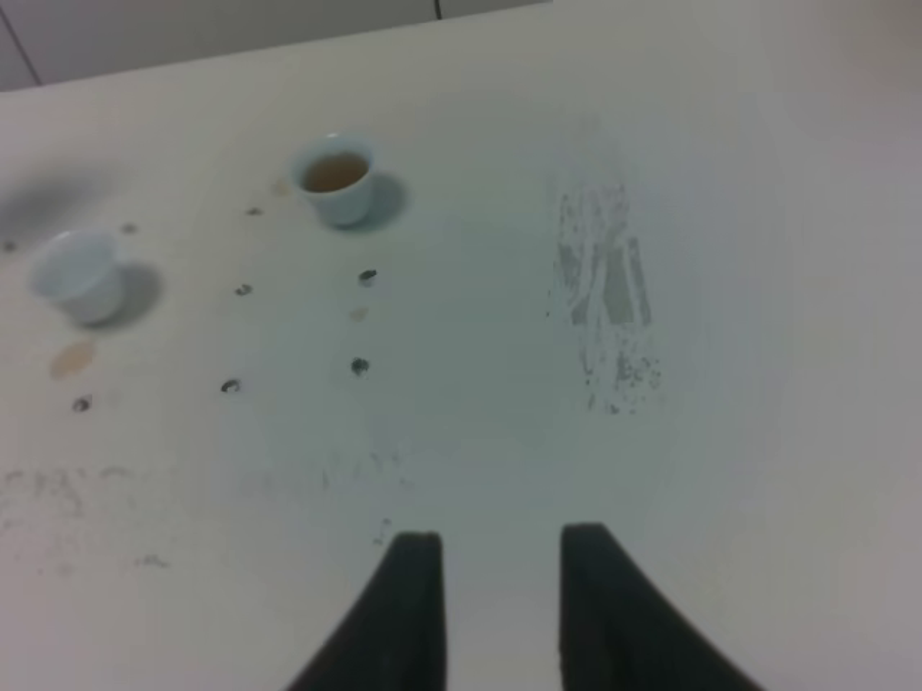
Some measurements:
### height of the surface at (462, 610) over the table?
0.0 cm.

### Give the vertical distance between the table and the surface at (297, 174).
4.4 cm.

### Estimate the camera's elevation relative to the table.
35.4 cm.

